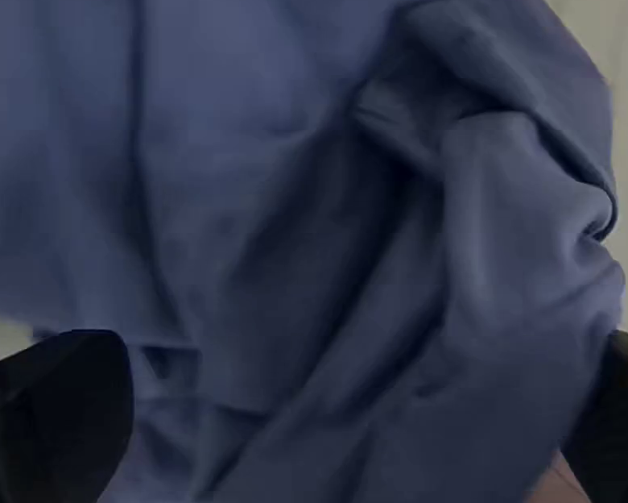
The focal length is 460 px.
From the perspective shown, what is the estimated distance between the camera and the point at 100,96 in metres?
0.124

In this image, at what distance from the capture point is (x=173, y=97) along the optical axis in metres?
0.128

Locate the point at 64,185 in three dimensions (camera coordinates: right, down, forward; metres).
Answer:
(-0.074, -0.016, 0.122)

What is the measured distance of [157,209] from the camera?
132mm

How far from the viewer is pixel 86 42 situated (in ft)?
0.390

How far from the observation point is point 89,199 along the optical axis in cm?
12.6

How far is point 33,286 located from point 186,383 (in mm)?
55

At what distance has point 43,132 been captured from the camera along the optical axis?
117 mm

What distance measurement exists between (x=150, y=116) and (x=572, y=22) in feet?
0.870

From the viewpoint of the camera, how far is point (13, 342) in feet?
0.420

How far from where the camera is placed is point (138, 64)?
0.125 meters

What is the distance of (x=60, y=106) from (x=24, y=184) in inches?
1.02

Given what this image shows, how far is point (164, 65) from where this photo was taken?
0.410 feet

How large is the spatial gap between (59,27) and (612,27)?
1.161ft

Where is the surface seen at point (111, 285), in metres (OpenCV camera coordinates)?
(-0.060, 0.012, 0.130)

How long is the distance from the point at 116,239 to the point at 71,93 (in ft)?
0.149

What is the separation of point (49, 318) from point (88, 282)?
0.67 inches

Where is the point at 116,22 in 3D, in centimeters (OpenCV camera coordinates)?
(-6.3, -6.7, 12.1)
